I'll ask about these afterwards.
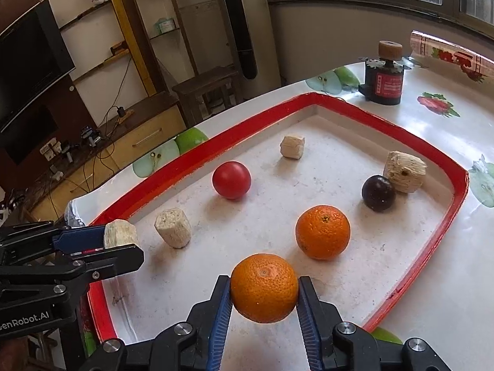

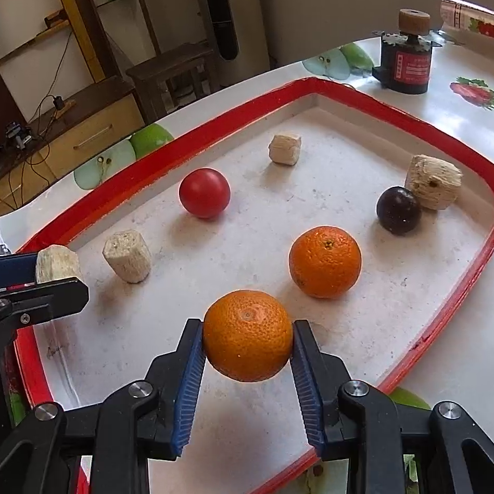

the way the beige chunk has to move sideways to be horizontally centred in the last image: left.
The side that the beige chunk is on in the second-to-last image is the right.
